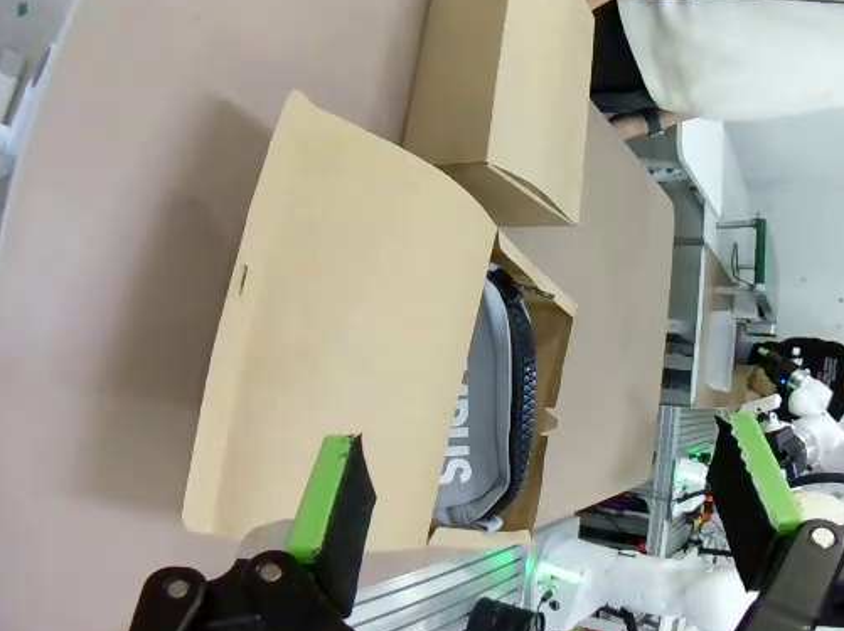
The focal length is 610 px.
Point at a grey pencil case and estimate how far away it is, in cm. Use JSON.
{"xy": [477, 436], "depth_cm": 48.7}
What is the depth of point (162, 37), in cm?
29.2
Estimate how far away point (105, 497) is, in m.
0.271
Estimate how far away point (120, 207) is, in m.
0.281
